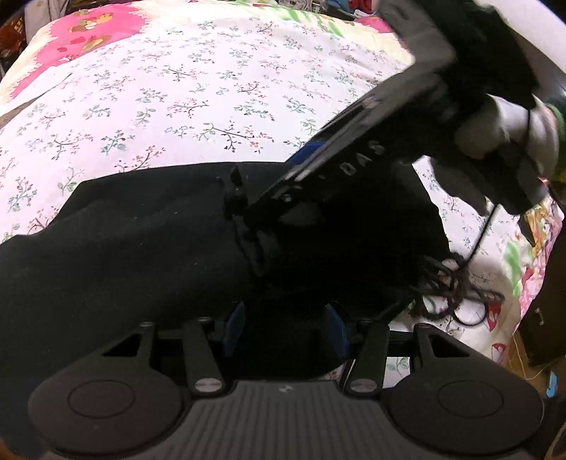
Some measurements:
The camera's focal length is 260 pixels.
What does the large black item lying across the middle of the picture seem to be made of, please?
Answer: It seems to be made of soft fabric.
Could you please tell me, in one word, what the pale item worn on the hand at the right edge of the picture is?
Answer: Glove
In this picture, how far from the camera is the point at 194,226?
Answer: I'd estimate 18.8 cm.
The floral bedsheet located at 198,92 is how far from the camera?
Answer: The depth is 29.6 cm.
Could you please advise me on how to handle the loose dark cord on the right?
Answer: Move it gently, without pulling or snagging.
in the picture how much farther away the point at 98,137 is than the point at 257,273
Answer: Looks like 4.0 cm.
